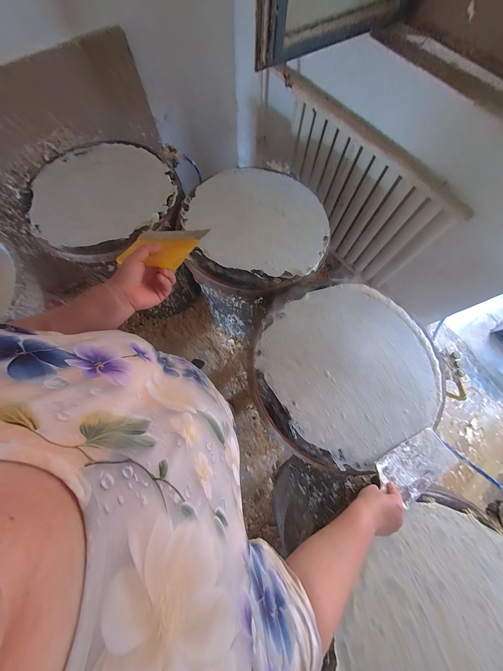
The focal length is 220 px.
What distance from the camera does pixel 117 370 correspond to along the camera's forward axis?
241 millimetres

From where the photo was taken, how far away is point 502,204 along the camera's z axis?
2.607ft

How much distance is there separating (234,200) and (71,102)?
1080 millimetres

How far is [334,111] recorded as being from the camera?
0.869 meters

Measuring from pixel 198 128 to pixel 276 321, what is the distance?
156.8cm

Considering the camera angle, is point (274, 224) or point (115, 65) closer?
point (274, 224)

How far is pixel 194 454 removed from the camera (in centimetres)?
23.4

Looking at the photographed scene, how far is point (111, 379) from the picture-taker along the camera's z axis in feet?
0.748

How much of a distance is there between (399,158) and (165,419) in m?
1.178

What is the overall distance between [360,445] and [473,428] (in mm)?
1241

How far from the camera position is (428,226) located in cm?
91.6

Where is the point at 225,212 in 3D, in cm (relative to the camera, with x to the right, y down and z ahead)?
(-10.5, -49.1, 86.3)

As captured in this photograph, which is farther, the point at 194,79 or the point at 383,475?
the point at 194,79

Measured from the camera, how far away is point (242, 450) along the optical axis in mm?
1251

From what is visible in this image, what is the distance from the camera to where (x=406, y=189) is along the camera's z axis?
0.887 meters

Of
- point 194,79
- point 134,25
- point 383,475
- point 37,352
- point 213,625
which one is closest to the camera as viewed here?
point 213,625

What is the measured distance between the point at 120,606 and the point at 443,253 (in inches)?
55.81

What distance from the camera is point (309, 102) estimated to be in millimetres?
904

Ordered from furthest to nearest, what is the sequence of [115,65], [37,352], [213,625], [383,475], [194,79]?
[194,79] → [115,65] → [383,475] → [37,352] → [213,625]

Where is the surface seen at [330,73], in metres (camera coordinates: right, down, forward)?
(0.281, -0.936, 0.770)

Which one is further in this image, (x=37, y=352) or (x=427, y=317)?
(x=427, y=317)

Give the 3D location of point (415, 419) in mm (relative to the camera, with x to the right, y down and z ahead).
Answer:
(464, 237, 609)

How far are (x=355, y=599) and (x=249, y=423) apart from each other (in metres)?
0.828
